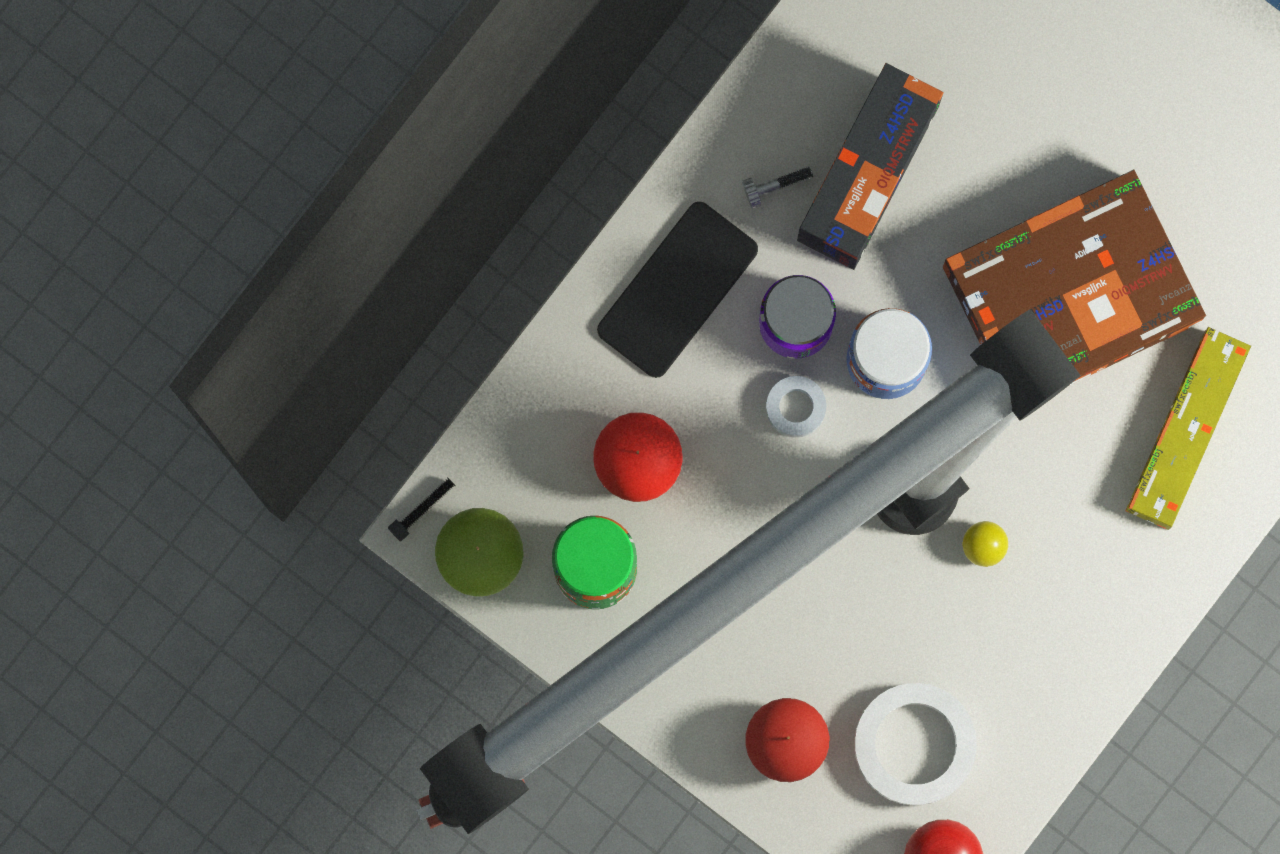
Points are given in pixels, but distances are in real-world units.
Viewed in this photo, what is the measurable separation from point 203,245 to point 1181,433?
4.231 feet

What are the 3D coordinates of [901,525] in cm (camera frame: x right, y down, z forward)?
(24.3, 9.2, 496.8)

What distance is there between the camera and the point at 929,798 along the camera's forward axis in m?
4.953

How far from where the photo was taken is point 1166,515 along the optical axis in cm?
496.9

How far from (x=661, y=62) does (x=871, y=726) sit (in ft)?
3.624

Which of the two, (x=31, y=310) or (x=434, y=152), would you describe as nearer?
(x=434, y=152)

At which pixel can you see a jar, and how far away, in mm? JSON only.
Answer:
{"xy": [797, 316], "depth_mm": 4928}

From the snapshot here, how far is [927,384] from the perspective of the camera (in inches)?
197.52

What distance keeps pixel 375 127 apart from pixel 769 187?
555mm

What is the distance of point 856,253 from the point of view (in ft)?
16.212

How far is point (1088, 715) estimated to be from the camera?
498.4cm

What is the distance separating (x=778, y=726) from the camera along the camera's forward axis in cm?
491.4

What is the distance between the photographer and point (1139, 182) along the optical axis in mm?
4976

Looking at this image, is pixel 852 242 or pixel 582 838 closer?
pixel 852 242

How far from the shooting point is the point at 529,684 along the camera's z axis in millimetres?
5743

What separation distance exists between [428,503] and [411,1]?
98.6cm

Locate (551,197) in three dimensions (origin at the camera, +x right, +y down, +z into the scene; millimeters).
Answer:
(-96, -249, 5798)
